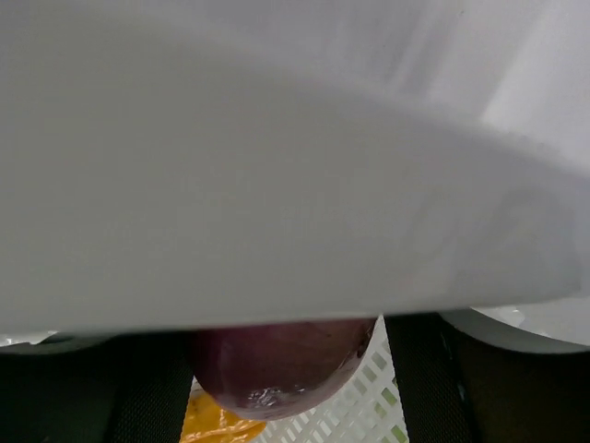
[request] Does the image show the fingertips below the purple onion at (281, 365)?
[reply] no
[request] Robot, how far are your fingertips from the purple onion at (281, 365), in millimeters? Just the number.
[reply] 63
